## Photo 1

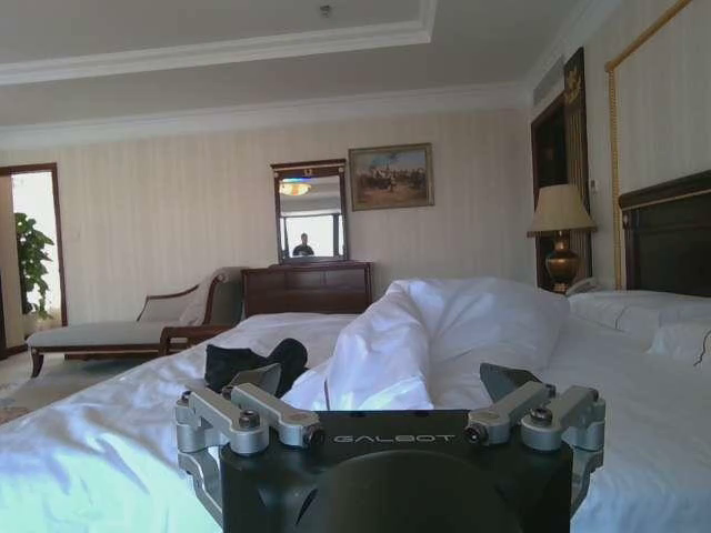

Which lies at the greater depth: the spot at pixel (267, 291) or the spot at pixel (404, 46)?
the spot at pixel (267, 291)
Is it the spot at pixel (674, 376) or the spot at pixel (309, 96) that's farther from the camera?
the spot at pixel (309, 96)
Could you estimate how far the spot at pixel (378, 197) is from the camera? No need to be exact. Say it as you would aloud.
fourteen feet
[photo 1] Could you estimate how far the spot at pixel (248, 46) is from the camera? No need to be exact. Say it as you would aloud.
eleven feet
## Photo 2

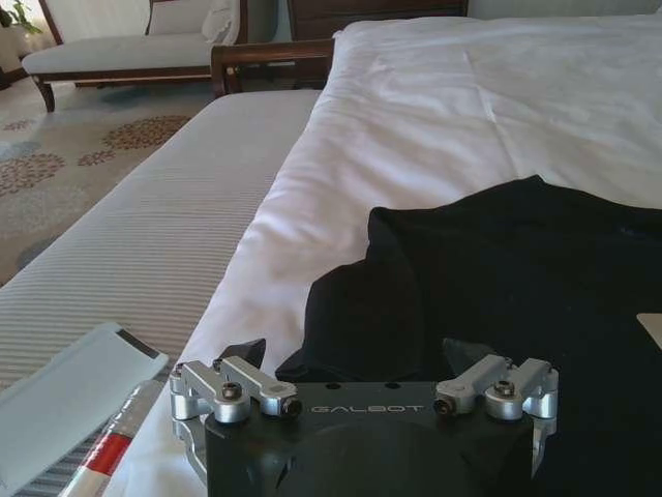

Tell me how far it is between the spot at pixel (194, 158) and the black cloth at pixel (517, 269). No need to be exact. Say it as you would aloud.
three feet
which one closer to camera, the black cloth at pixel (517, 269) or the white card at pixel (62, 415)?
the black cloth
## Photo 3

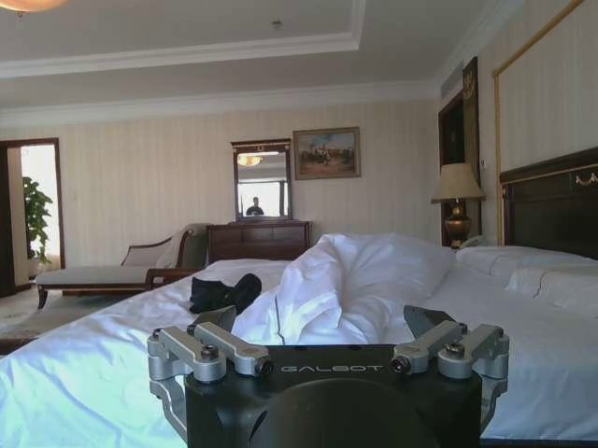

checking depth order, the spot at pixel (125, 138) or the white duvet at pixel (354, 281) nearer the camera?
the white duvet at pixel (354, 281)
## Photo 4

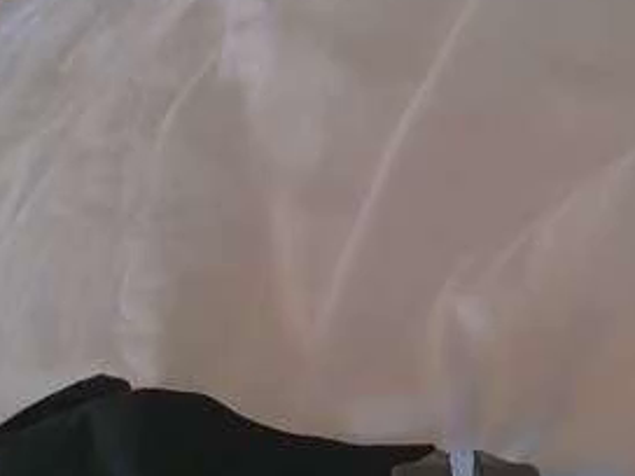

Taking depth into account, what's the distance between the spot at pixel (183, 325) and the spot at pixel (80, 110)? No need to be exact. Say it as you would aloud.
one foot
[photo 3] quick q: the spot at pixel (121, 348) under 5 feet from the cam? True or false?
true
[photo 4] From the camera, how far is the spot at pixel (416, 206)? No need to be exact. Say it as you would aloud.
one foot
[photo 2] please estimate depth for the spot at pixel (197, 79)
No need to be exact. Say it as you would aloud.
ten feet
